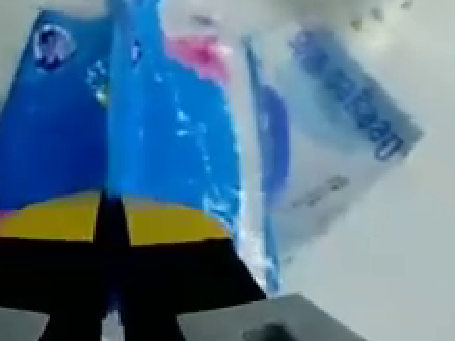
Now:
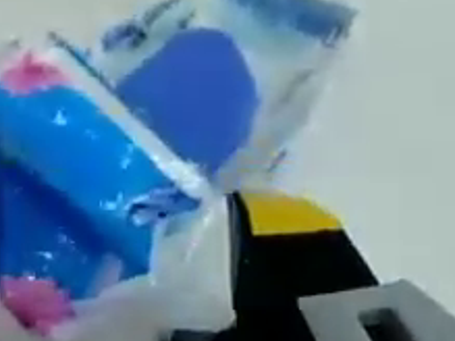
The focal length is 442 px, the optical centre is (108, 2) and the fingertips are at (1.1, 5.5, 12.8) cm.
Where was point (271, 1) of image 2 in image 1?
[342, 84]
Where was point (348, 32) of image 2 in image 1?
[406, 152]
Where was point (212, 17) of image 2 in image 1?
[276, 76]
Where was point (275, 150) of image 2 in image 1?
[279, 252]
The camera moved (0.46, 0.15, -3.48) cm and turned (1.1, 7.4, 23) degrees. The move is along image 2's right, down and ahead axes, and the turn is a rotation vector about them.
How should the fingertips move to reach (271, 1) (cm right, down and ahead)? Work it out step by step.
In image 1: (342, 84)
Lens distortion: too large to triangulate
Depth by eye ~ 25.1 cm
Right of the camera ~ 9.7 cm
Down from the camera ~ -0.1 cm
Offset = (right, down, depth) - fingertips = (9.7, -0.1, 25.1) - (1.1, 5.5, 12.8) = (8.6, -5.6, 12.3) cm
Would the fingertips close on that exact spot? no
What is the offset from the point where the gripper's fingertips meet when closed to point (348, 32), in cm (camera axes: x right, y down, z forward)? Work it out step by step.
In image 1: (406, 152)
Lens distortion: too large to triangulate
Depth by eye ~ 21.8 cm
Right of the camera ~ 13.2 cm
Down from the camera ~ 1.6 cm
Offset = (right, down, depth) - fingertips = (13.2, 1.6, 21.8) - (1.1, 5.5, 12.8) = (12.1, -3.9, 9.0) cm
Would the fingertips close on that exact spot? no
